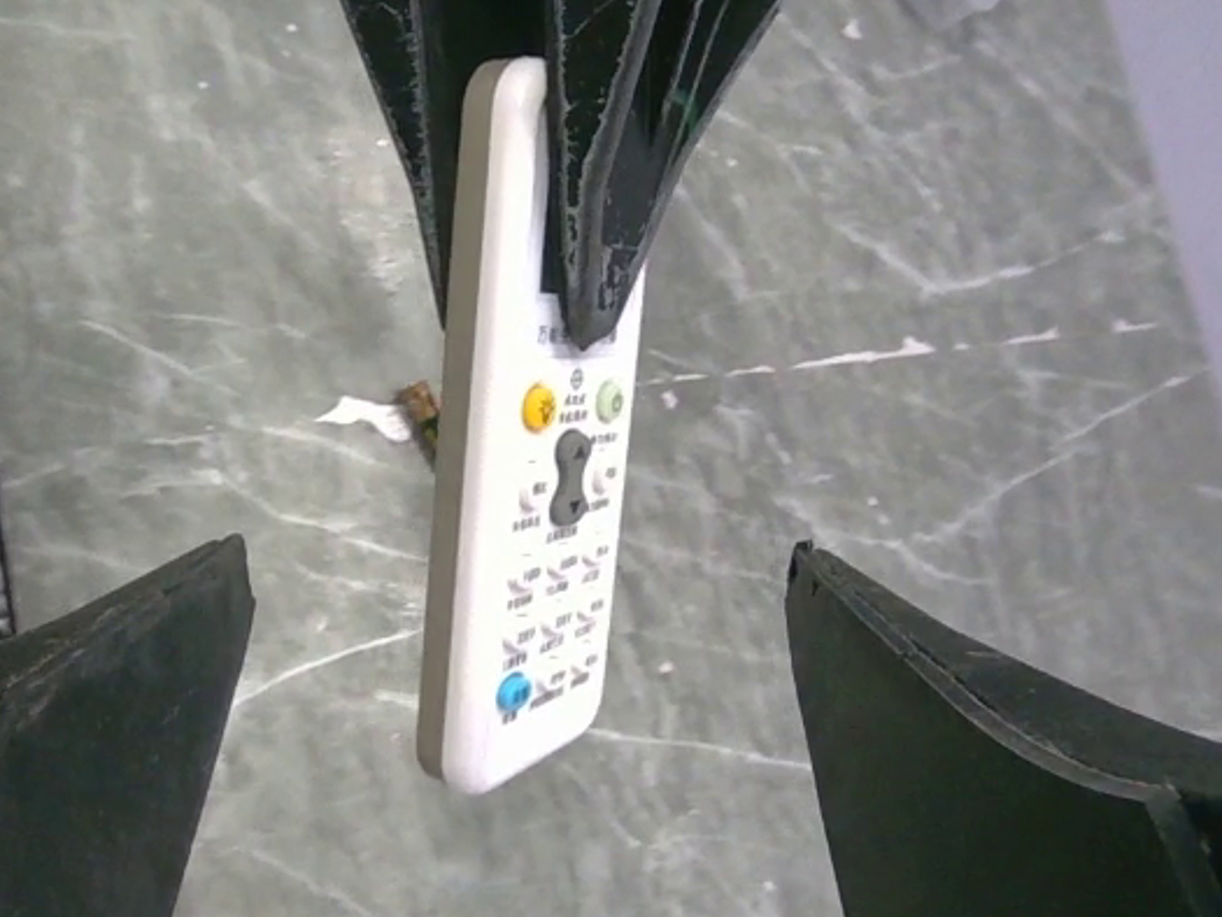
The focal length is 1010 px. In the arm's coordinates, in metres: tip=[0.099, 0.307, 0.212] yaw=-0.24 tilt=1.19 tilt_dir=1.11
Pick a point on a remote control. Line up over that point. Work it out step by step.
Remote control: pixel (536, 392)
Going straight down, the gripper lands at: (435, 587)
Error right in the image ~ 0.012 m
Error up in the image ~ 0.034 m
Image right, in the arm's axes = (cos(yaw), sin(yaw)) = (cos(-0.24), sin(-0.24)) = (0.971, -0.238)
Image up, in the arm's axes = (-sin(yaw), cos(yaw)) = (0.238, 0.971)
Move = error right * image right + error up * image up = 0.012 * (0.971, -0.238) + 0.034 * (0.238, 0.971) = (0.020, 0.030) m
New position = tip + move = (0.099, 0.307) + (0.020, 0.030) = (0.119, 0.337) m
Length of the move = sqrt(0.020**2 + 0.030**2) = 0.036 m
Lined up before moving (within 0.02 m)? 0.036 >= 0.02, so no
